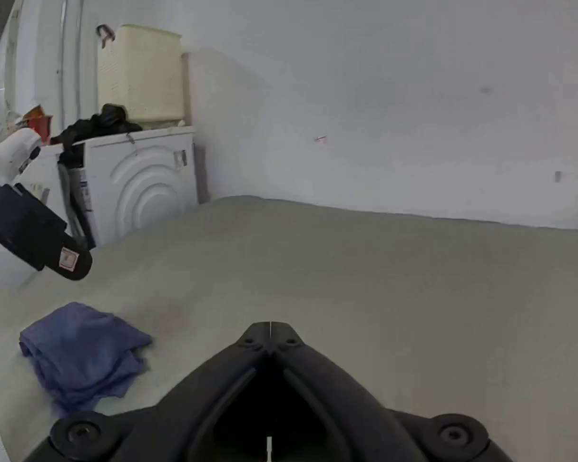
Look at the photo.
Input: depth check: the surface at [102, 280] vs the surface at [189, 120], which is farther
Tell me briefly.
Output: the surface at [189, 120]
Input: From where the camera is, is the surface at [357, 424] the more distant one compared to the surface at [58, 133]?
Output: No
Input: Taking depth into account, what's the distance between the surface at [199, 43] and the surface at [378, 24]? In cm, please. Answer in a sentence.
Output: They're about 89.5 cm apart.
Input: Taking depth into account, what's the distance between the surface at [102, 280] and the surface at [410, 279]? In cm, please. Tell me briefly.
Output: 68.5 cm or so.
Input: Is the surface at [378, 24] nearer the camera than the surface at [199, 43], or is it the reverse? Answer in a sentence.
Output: That would be the surface at [378, 24].
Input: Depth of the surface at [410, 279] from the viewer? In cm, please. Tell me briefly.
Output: Close to 52.6 cm.
